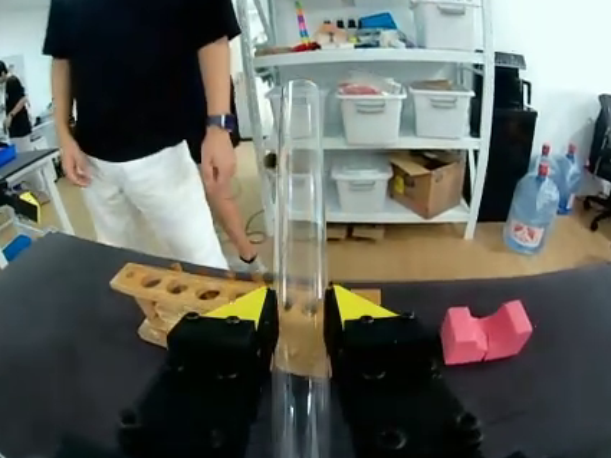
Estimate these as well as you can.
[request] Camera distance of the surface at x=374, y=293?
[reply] 0.22 meters
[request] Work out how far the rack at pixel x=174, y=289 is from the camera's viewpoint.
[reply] 0.25 meters
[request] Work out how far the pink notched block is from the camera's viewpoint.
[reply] 0.24 meters
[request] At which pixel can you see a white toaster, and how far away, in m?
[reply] not in this picture
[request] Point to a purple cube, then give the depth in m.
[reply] not found
